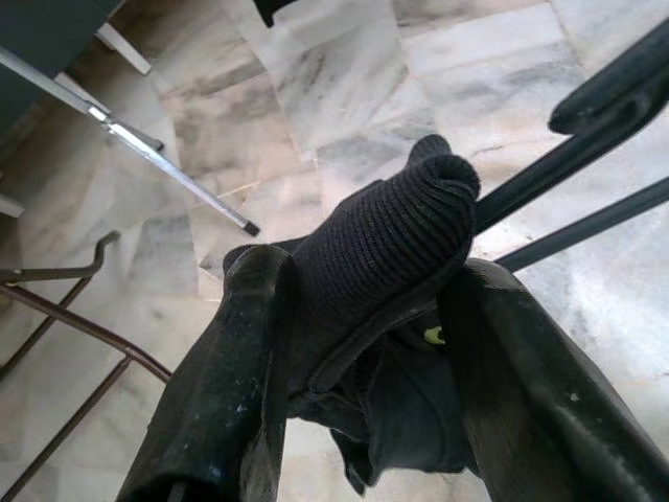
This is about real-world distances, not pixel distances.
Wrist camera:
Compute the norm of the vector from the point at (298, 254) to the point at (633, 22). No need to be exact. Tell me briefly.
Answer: roughly 1012 millimeters
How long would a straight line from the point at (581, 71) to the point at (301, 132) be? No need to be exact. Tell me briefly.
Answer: I'd say 592 millimeters.
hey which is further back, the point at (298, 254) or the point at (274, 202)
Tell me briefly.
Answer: My answer is the point at (274, 202).
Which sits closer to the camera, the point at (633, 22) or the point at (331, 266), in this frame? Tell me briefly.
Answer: The point at (331, 266) is closer.
